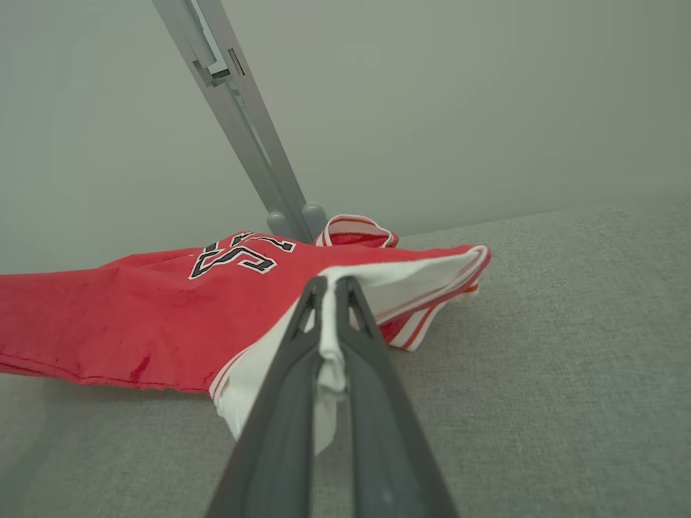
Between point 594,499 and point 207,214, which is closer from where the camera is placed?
point 594,499

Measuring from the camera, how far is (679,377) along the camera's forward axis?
7.40 inches

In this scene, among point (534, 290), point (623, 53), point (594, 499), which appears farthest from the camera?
point (623, 53)

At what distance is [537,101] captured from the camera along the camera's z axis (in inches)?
18.94

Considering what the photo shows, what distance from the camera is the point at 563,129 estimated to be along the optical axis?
1.657 feet

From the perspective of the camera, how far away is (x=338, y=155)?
21.88 inches

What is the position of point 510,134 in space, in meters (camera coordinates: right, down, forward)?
(0.232, -0.175, 0.515)

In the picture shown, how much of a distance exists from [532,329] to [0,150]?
2.775 ft

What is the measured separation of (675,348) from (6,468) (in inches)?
17.95

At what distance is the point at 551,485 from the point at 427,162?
462mm

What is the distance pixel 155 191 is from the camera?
62.1 centimetres

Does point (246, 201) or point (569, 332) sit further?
point (246, 201)

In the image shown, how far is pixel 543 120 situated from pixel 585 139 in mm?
70

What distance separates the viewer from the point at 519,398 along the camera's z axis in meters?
0.198

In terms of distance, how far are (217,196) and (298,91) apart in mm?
243

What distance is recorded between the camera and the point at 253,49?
45.5cm

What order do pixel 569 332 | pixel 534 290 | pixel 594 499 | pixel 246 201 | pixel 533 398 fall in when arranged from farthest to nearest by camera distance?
pixel 246 201 > pixel 534 290 > pixel 569 332 > pixel 533 398 > pixel 594 499

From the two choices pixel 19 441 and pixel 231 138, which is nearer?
pixel 19 441

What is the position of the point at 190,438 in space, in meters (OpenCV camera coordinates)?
(-0.101, 0.118, 0.224)

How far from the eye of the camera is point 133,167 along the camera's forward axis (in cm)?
58.8

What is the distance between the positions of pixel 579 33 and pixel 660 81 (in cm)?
13.1

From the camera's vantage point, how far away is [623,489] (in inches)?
6.31

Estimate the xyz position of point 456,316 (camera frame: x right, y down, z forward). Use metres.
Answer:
(0.075, 0.039, 0.247)
